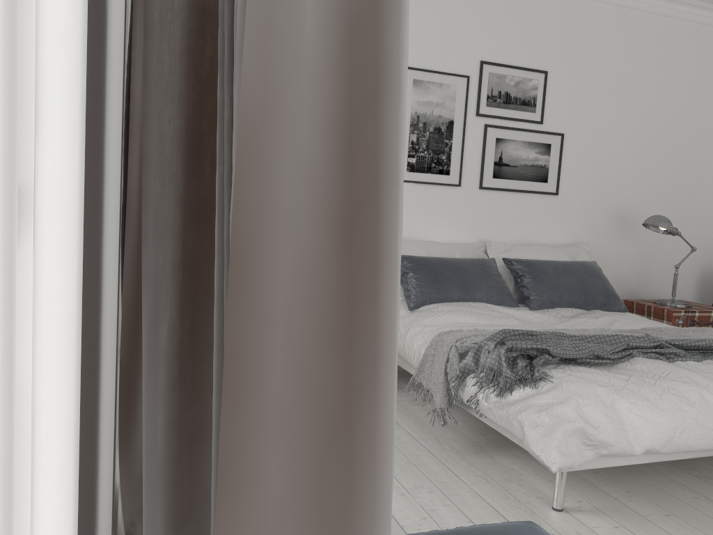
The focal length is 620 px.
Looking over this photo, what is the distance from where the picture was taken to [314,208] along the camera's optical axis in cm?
29

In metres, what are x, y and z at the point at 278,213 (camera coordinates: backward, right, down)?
(-0.26, -0.03, -0.02)

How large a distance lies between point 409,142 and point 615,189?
1924mm

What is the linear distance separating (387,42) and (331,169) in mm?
71

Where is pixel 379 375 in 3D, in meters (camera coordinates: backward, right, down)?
(-0.31, 0.01, 0.05)

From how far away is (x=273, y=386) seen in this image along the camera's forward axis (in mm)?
274

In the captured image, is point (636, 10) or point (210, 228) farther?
point (636, 10)

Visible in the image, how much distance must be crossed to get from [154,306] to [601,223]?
16.4 feet

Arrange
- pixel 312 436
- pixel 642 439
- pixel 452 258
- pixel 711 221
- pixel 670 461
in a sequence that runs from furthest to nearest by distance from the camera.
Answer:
pixel 711 221 → pixel 452 258 → pixel 670 461 → pixel 642 439 → pixel 312 436

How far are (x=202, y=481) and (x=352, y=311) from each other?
1.65ft

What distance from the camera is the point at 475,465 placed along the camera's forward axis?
291 centimetres

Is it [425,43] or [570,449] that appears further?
[425,43]

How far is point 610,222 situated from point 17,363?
546cm

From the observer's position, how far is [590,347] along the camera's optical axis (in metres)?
2.87

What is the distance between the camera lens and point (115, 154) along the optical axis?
1063 mm

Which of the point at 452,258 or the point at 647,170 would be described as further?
the point at 647,170

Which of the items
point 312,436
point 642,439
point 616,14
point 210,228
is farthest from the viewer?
point 616,14

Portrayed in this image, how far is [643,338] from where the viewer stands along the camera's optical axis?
310 centimetres

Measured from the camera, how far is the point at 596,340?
10.2 feet

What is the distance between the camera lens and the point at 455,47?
4498mm

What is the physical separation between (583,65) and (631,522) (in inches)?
143

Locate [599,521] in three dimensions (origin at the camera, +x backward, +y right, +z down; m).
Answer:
(-2.45, 0.97, 1.01)

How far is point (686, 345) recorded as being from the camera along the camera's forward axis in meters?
3.12
